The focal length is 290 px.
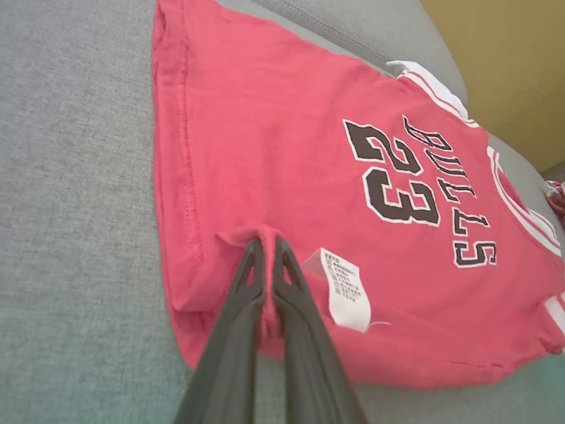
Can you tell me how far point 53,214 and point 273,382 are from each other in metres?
0.120

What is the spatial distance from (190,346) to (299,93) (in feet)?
0.641

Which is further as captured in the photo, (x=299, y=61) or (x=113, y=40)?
(x=299, y=61)

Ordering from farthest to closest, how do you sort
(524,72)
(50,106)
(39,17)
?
(524,72), (39,17), (50,106)

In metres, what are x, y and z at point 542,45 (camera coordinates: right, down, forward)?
(0.544, -0.350, 0.613)

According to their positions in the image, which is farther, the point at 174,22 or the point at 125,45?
the point at 174,22

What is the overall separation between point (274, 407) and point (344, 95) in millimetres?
243

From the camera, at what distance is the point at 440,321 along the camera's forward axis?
0.194m

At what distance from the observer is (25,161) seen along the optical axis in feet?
0.376

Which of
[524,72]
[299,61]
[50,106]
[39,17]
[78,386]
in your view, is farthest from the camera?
[524,72]

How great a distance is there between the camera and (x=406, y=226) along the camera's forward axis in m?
0.215

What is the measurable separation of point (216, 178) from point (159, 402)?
0.105m

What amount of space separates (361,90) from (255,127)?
0.150 metres

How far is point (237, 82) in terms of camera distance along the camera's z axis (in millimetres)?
199

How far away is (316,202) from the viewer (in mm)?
182

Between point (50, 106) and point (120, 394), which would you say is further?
point (50, 106)

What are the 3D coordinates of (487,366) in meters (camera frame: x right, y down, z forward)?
(0.130, 0.098, 0.180)

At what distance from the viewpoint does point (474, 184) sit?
12.07 inches

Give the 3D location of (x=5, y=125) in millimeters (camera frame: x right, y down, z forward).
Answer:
(-121, -39, 117)

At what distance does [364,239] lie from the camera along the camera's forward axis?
18.8 cm

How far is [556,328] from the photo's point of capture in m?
0.221

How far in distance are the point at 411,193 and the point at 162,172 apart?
0.190 meters

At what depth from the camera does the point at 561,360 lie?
0.264 meters
